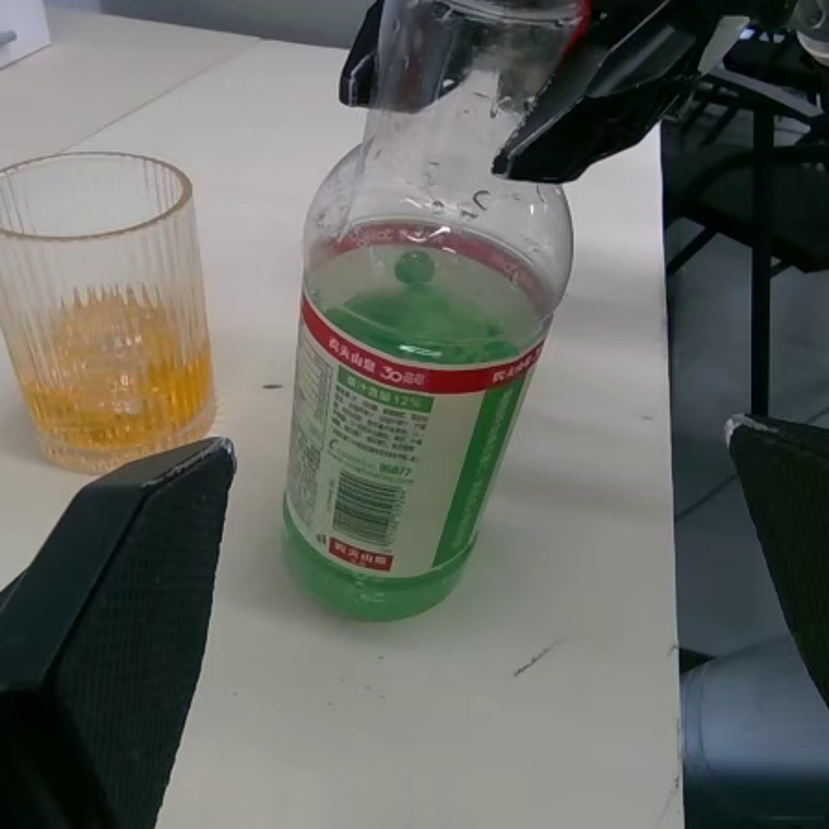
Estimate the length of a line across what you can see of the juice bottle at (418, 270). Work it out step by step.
Physical size ≈ 6.1 cm
Opposite edges: (305, 255), (564, 291)
Size in pixels = √((564 − 305)² + (291 − 255)²) = 261 px
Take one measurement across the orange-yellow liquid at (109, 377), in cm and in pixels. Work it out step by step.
Physical size ≈ 6.2 cm
Opposite edges: (28, 404), (208, 345)
Size in pixels = √((208 − 28)² + (404 − 345)²) = 189 px
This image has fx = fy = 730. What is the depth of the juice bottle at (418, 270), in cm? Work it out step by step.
Distance from the camera = focal length × physical size ÷ size in pixels = 730 × 6.1 ÷ 261 = 17.1 cm
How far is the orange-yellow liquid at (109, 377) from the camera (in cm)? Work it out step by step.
Distance from the camera = focal length × physical size ÷ size in pixels = 730 × 6.2 ÷ 189 = 23.9 cm
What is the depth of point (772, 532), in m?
0.089
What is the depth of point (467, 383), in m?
0.167
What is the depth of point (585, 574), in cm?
24.1
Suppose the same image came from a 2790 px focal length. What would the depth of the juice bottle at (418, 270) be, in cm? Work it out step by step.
Distance from the camera = focal length × physical size ÷ size in pixels = 2790 × 6.1 ÷ 261 = 65.2 cm
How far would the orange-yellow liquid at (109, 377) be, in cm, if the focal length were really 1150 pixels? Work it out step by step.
Distance from the camera = focal length × physical size ÷ size in pixels = 1150 × 6.2 ÷ 189 = 37.7 cm
